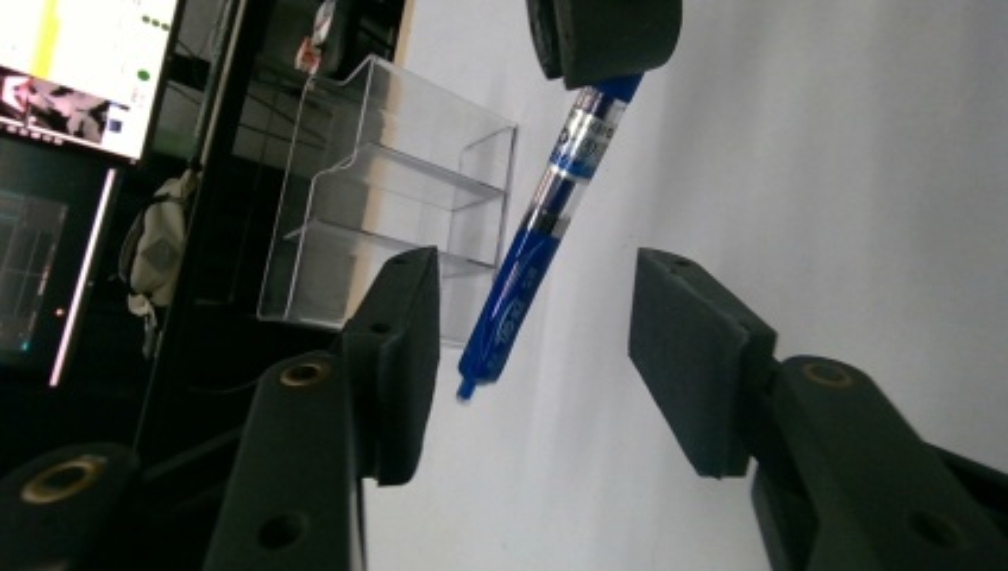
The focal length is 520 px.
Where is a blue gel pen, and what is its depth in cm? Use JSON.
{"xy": [600, 103], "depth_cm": 11.6}
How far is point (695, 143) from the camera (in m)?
0.187
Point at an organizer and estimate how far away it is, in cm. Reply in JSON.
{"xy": [398, 177], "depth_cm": 23.9}
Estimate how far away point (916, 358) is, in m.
0.121
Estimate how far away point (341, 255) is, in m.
0.223
